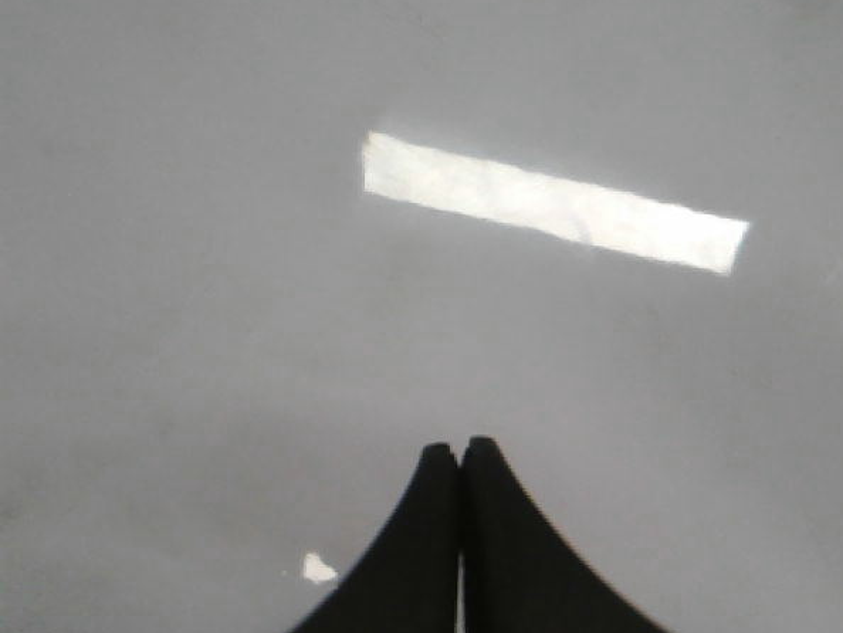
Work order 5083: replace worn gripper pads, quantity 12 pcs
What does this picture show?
It shows a robot gripper's dark fingertips in front of a grey surface with a bright white strip on it.
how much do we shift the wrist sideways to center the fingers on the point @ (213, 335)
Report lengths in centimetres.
7.1 cm to the left
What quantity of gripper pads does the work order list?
12 pcs
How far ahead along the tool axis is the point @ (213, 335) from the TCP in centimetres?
9.0 cm
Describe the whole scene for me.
A plain, blurry grey surface fills most of the view. A bright white strip with slightly uneven edges slants across the upper part, and there is a small pale spot near the bottom. Two dark, pointed gripper fingers reach in from the bottom edge.
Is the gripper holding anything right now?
No, nothing can be seen held in the gripper.
